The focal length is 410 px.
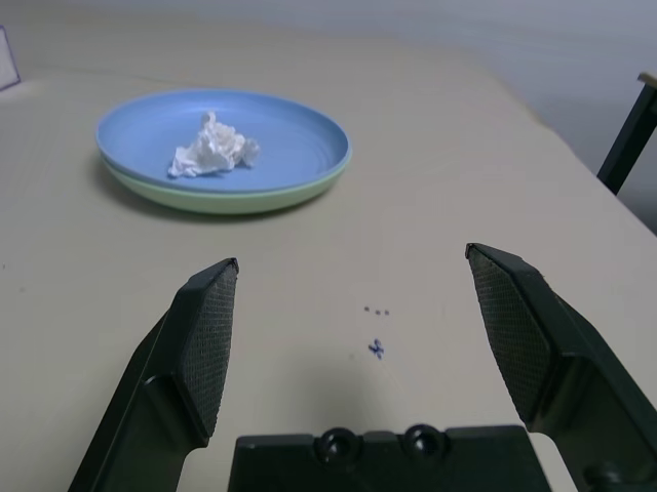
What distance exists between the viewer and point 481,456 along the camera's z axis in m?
0.06

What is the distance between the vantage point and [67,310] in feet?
0.68

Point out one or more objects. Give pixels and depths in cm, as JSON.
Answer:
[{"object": "light-green plate", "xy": [225, 196], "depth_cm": 26.5}, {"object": "light-blue plate", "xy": [297, 138], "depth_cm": 38.7}, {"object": "crumpled white paper wad", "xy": [213, 149], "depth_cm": 30.3}]

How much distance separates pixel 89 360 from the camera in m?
0.18

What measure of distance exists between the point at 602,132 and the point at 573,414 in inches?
48.91

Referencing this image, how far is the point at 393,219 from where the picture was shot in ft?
1.04

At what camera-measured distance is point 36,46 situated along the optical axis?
61.2 cm

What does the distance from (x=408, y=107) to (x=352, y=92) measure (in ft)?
0.29

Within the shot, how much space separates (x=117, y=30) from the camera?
77.5 centimetres

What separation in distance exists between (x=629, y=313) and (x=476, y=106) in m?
0.44

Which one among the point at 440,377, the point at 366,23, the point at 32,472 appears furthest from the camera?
the point at 366,23

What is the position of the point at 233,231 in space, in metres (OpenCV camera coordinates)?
(-0.062, -0.010, 0.282)

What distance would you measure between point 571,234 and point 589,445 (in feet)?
1.01

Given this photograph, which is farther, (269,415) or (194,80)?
(194,80)

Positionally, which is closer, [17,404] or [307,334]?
[17,404]

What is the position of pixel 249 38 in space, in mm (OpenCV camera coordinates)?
(-152, -437, 841)

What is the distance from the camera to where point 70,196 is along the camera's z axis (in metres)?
0.29

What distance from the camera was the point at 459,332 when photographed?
229mm
